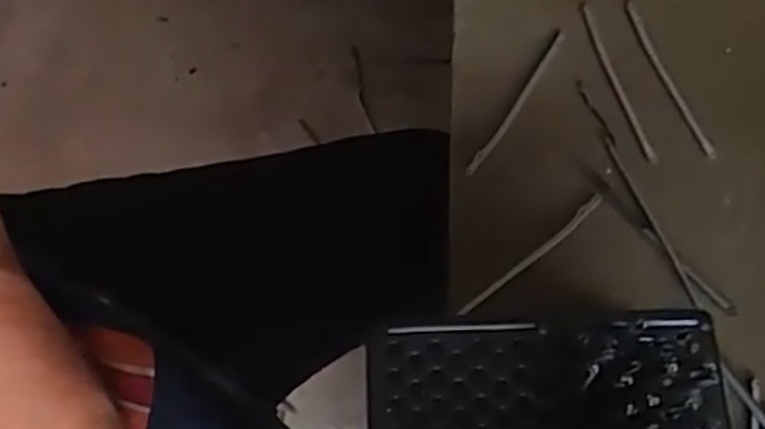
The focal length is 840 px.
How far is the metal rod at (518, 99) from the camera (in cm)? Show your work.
Edge pixels: (563, 33), (469, 176)
Actual size ≈ 10.0 cm
Apparent size = √((563 - 469)² + (176 - 33)²) = 171 px
Distance = focal length · actual size / apparent size = 840 · 10.0 / 171 = 49.1 cm
